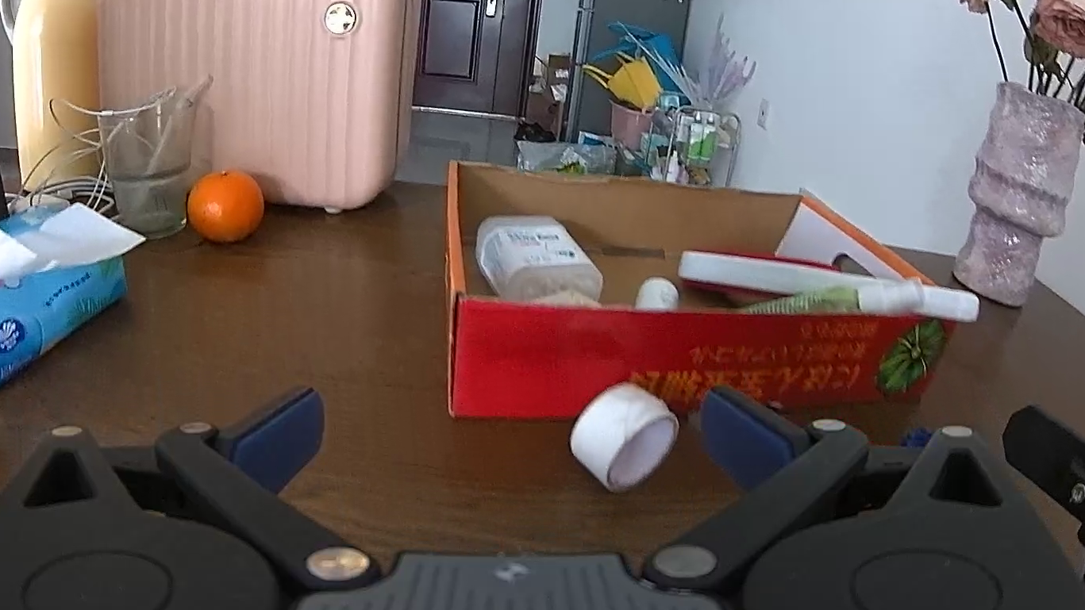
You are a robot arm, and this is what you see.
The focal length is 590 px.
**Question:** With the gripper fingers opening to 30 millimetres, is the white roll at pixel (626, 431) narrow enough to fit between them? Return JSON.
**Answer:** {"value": false}

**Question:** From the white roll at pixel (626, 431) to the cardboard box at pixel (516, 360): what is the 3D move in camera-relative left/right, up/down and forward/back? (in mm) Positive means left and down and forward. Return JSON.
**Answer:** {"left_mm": 47, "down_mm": -25, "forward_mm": 39}

